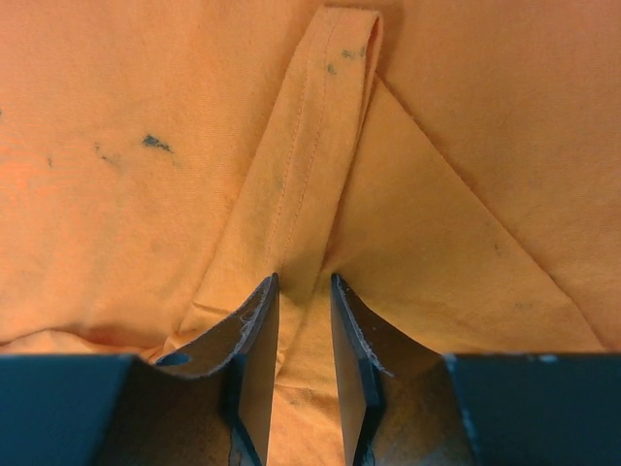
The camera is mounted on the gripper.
Prompt: How should I move, left or right, to get my gripper in line with the orange cloth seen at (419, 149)?
Response: Hmm, right.

Prompt: Is the orange cloth still farther away than 0.8 cm along the line the tool tip is pointing?
Response: Yes

